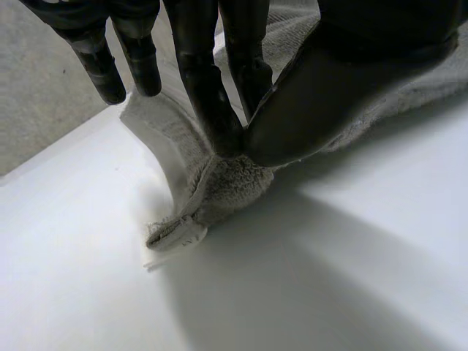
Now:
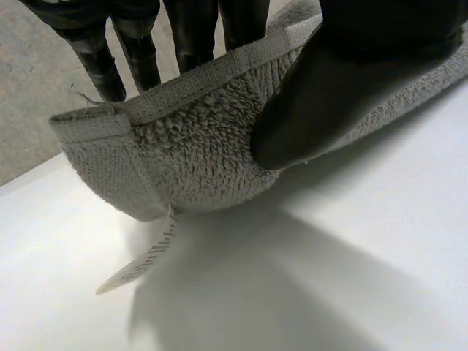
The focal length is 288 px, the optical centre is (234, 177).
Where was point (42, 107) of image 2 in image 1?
[36, 95]
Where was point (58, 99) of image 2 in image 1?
[52, 85]
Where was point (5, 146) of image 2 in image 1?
[5, 135]
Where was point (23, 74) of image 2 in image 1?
[14, 63]
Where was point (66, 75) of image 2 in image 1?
[57, 61]
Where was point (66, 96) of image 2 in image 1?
[60, 82]
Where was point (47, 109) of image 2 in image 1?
[42, 96]
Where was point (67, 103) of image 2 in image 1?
[61, 89]
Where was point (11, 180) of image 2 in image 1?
[14, 168]
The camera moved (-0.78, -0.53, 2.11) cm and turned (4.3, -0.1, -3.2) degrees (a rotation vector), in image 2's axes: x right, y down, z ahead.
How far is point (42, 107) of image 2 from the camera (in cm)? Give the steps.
Same point in image 1: (36, 95)
Lens distortion: small
Without the rotation = (36, 95) rotated by (-4.3, 0.1, 3.2) degrees = (45, 107)
Parallax in x = 45 - 42 = 3 px, too small to triangulate
Depth by eye: about 54.4 cm
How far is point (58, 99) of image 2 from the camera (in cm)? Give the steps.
Same point in image 1: (52, 85)
Lens distortion: small
Without the rotation = (52, 85) rotated by (-4.3, 0.1, 3.2) degrees = (61, 99)
Parallax in x = 61 - 58 = 3 px, too small to triangulate
Depth by eye: about 55.4 cm
